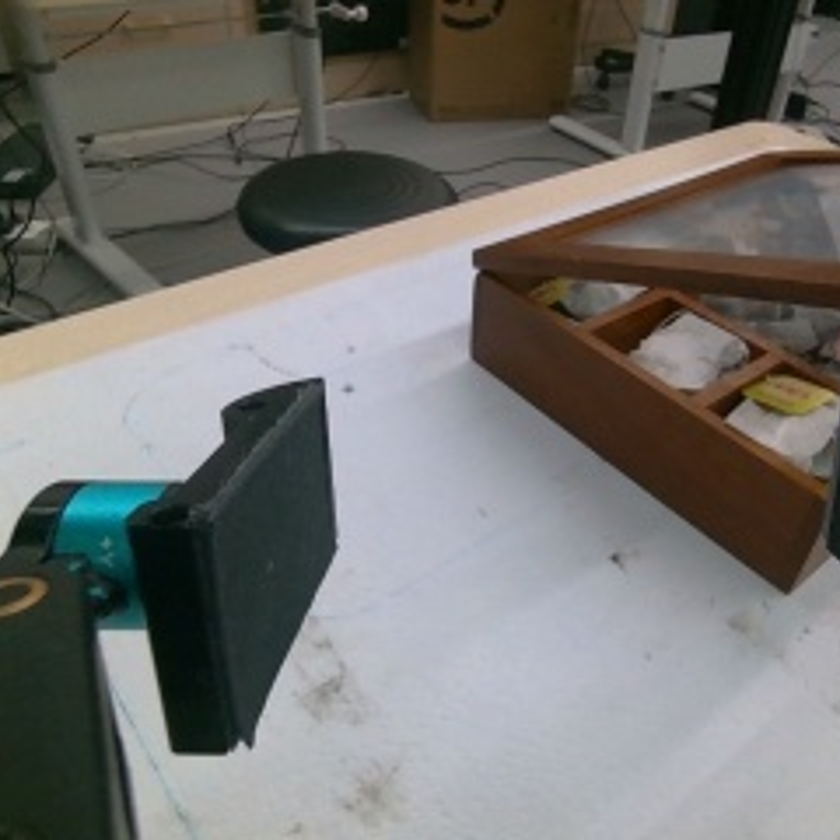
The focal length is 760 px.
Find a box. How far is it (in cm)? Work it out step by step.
Pixel: (491, 50)
Edges: (411, 59), (572, 59)
Apparent span = 572 - 411 = 161 px
Actual span: about 55.2 cm
Distance = focal length * actual span / apparent span = 760 * 55.2 / 161 = 260.6 cm
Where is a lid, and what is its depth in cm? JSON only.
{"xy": [827, 229], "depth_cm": 33.1}
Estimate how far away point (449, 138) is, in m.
2.486
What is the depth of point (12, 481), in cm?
30.3
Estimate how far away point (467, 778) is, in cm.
22.7
